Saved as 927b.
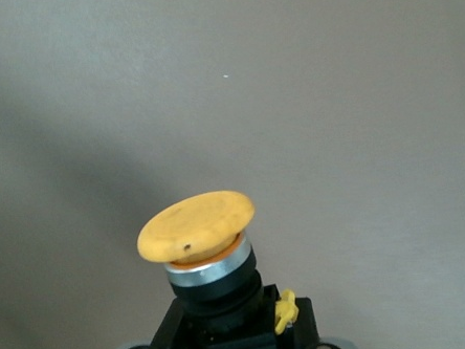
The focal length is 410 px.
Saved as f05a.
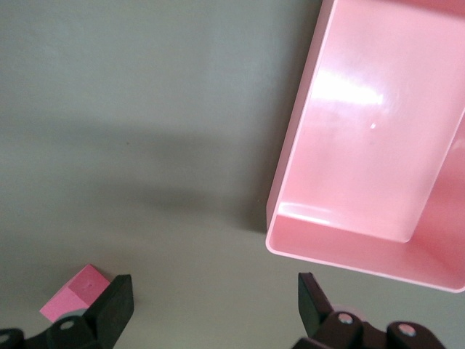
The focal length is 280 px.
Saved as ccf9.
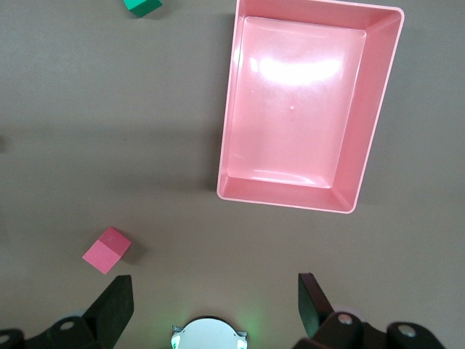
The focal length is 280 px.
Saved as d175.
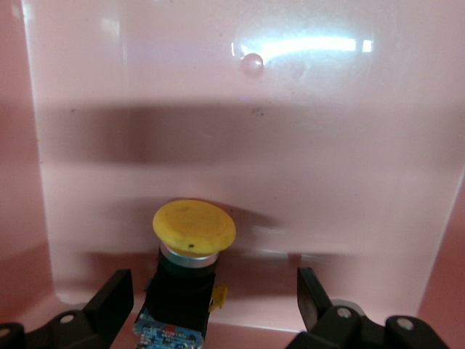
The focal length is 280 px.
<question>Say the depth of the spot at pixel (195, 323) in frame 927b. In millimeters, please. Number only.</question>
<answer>140</answer>
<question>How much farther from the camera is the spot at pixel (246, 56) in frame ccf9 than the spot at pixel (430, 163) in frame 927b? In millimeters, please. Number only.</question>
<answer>205</answer>
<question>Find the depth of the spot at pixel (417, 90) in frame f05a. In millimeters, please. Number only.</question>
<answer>361</answer>
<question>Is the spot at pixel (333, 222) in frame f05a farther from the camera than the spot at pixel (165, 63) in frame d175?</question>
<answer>Yes.</answer>
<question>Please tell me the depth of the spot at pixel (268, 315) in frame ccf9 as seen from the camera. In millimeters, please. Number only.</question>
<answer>679</answer>
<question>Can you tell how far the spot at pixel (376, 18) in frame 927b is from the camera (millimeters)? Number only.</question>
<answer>316</answer>
